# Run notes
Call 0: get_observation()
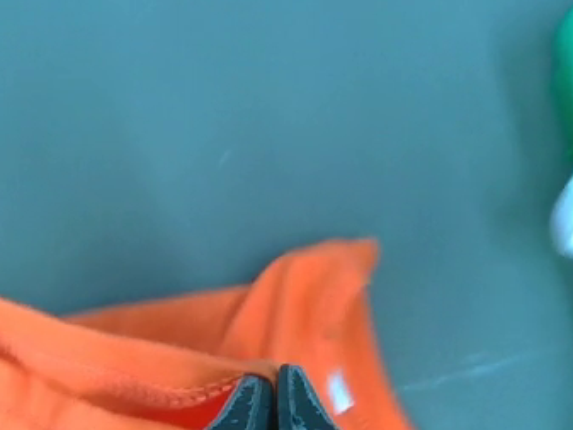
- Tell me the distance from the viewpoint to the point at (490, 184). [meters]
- 0.362 m, roughly.
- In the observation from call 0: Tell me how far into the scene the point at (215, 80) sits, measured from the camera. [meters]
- The point at (215, 80) sits about 0.376 m away.
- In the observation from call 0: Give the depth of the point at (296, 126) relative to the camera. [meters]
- 0.371 m.
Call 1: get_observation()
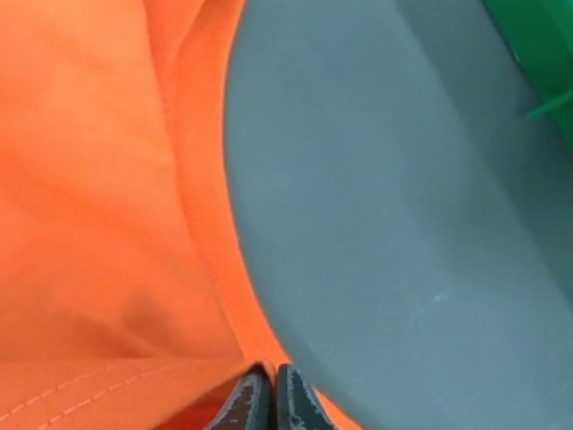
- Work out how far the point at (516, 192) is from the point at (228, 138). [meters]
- That's roughly 0.096 m.
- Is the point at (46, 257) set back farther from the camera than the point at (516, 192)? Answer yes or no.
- No
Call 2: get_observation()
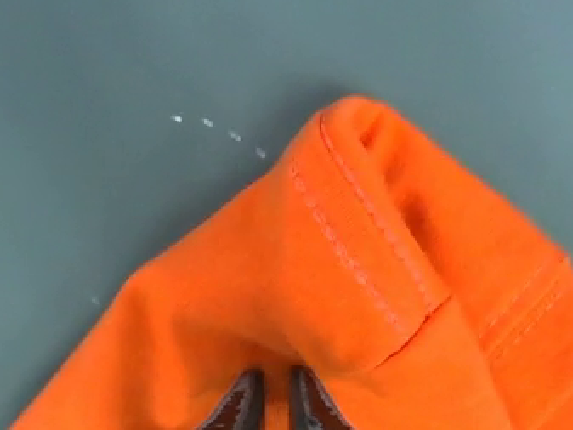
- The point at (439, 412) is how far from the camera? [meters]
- 0.127 m or so.
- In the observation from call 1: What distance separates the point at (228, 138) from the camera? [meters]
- The camera is 0.214 m from the point at (228, 138).
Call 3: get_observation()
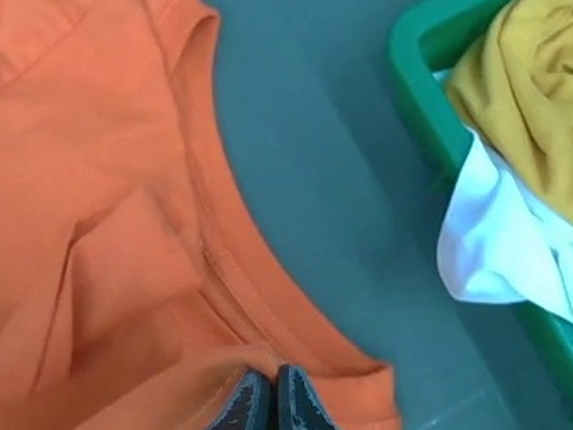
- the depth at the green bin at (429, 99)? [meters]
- It's 0.266 m away.
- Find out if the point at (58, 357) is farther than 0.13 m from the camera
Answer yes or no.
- Yes
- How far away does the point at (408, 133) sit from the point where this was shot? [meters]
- It's about 0.326 m away.
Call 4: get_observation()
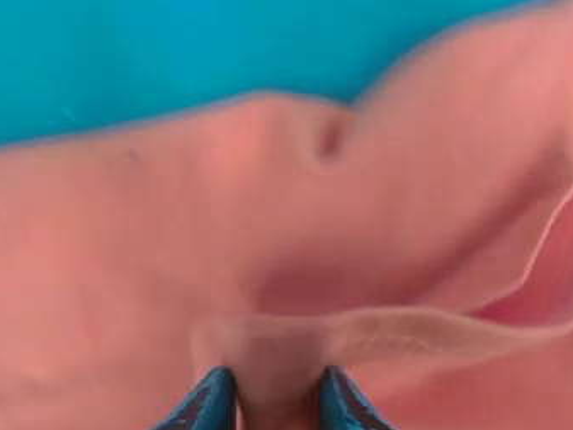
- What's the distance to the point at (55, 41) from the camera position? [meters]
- Maybe 0.188 m.
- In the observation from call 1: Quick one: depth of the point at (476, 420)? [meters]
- The camera is 0.213 m from the point at (476, 420).
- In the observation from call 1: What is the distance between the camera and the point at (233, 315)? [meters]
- About 0.197 m from the camera.
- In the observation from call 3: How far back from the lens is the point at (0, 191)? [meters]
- Roughly 0.295 m from the viewpoint.
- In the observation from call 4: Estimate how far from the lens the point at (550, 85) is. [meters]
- Around 0.185 m.
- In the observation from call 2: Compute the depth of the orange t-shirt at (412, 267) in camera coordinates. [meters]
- That's 0.122 m.
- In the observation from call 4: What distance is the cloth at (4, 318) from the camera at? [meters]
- It's roughly 0.180 m from the lens.
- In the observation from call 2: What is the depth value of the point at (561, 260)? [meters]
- Its depth is about 0.131 m.
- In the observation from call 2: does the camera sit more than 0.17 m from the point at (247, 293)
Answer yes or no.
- No
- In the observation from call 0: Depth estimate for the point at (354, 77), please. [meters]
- Approximately 0.375 m.
